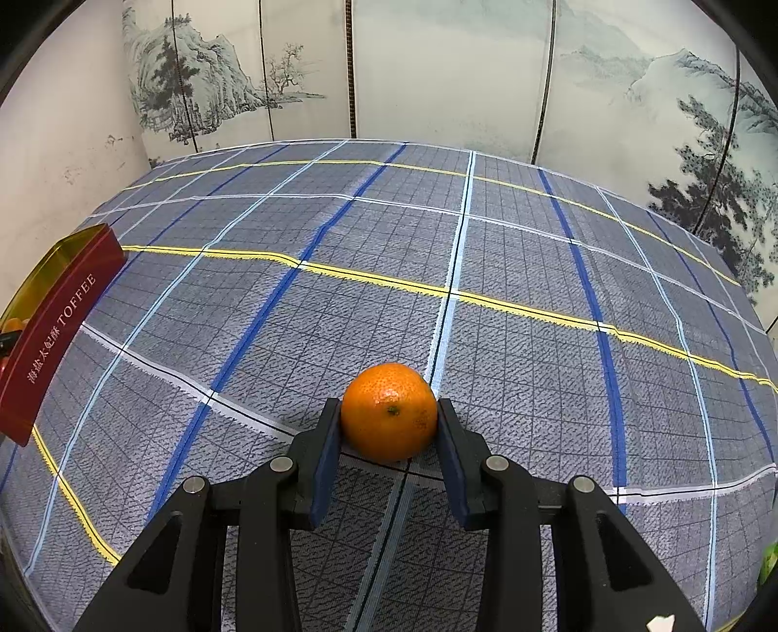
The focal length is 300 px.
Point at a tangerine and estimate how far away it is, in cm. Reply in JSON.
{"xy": [387, 407], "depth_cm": 10.2}
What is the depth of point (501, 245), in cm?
21.6
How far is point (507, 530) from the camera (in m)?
0.051
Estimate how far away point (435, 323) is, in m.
0.165
